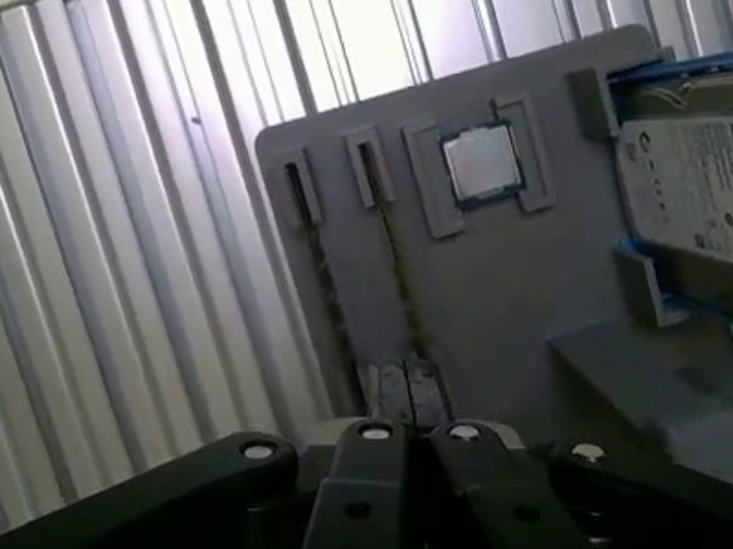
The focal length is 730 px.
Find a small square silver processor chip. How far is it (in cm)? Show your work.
Position in the image: (482, 155)
Edge pixels: (474, 128), (491, 198)
Apparent size = √((491 - 474)² + (198 - 128)²) = 72 px
True size ≈ 3.5 cm
Distance from the camera = focal length · true size / apparent size = 730 · 3.5 / 72 = 35.5 cm
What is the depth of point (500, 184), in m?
0.355
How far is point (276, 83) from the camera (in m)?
0.366
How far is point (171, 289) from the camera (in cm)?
37.3
